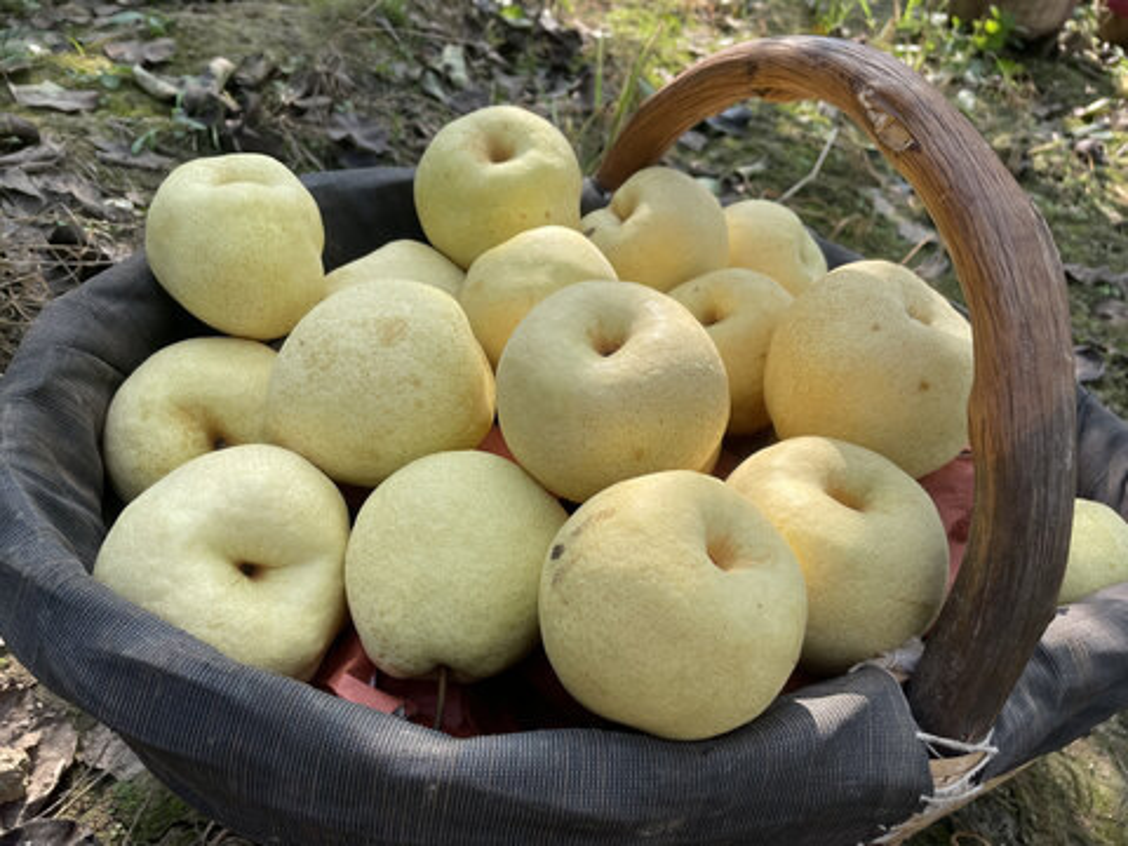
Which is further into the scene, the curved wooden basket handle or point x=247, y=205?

point x=247, y=205

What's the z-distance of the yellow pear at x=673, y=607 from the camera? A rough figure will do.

437mm

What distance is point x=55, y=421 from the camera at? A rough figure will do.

544mm

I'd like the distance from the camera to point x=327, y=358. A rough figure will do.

543mm

